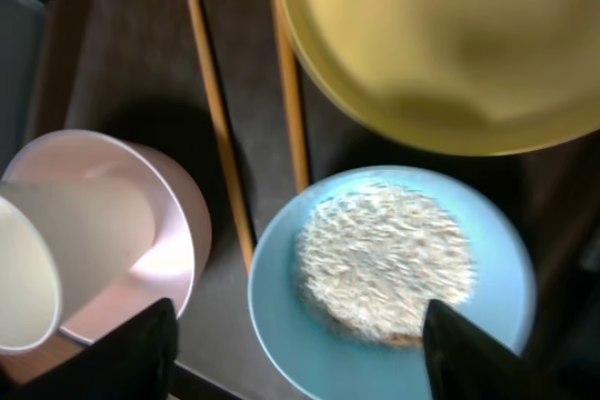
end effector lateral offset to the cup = left: 4.1 in
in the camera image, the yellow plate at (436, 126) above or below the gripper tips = above
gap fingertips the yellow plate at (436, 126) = 5.1 in
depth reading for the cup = 5.8 in
